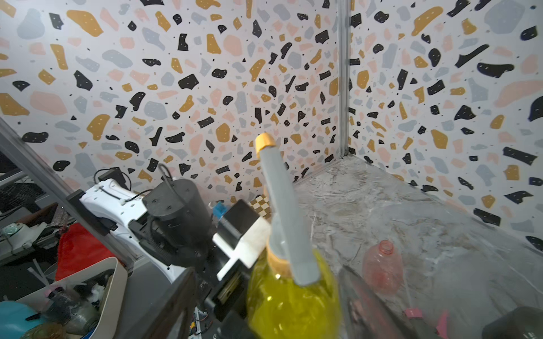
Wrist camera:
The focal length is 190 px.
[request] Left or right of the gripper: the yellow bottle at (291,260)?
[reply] right
